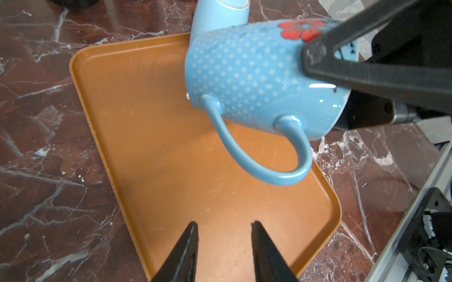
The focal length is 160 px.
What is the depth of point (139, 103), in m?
0.22
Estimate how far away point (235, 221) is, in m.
0.21
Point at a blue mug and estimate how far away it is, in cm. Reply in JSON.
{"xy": [247, 82], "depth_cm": 10.1}
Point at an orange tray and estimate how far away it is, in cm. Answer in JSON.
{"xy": [178, 180], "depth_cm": 20.3}
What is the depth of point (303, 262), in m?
0.21
